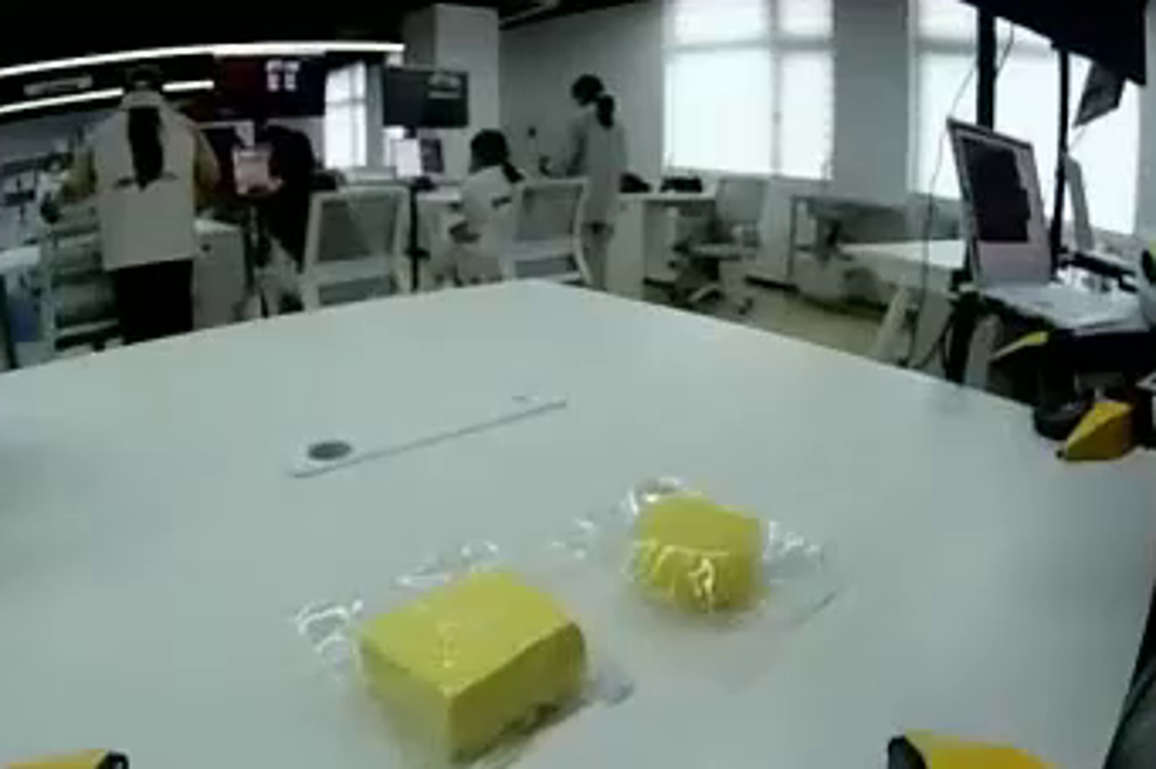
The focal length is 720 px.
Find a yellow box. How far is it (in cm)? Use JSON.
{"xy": [466, 662], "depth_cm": 30.0}
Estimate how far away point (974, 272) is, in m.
0.823
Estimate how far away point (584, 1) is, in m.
5.914
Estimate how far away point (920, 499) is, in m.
0.514
